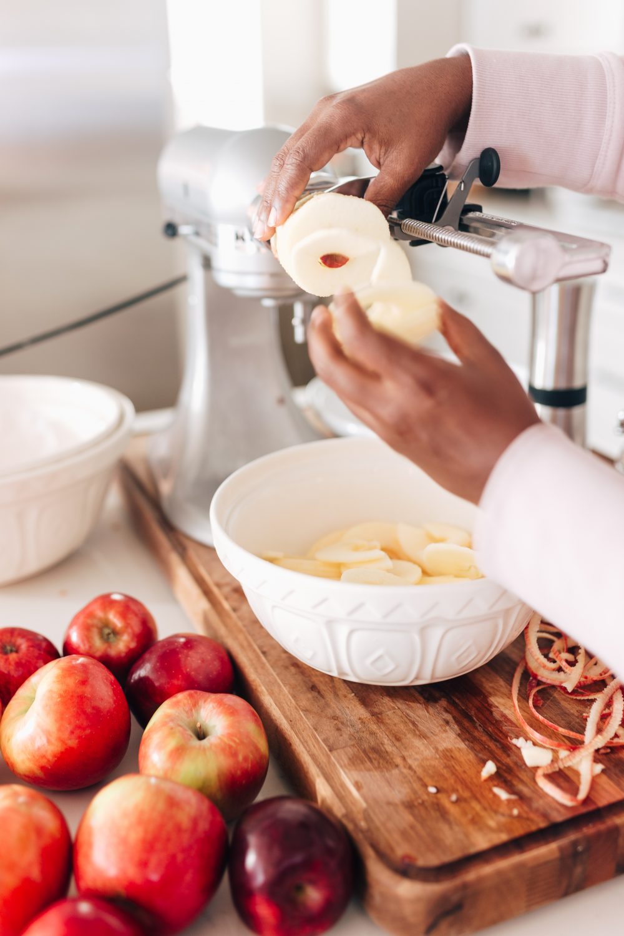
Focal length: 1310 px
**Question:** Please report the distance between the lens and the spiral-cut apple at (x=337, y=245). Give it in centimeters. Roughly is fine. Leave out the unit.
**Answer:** 86

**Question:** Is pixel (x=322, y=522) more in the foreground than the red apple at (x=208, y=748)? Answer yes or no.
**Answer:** no

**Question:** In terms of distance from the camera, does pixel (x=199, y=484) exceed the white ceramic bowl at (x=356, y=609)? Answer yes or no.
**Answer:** yes

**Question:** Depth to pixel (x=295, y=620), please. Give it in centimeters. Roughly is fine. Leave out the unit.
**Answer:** 85

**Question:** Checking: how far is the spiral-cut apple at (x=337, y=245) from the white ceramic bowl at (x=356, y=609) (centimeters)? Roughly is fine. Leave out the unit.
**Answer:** 24

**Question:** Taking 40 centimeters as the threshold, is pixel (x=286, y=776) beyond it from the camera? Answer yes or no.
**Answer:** yes

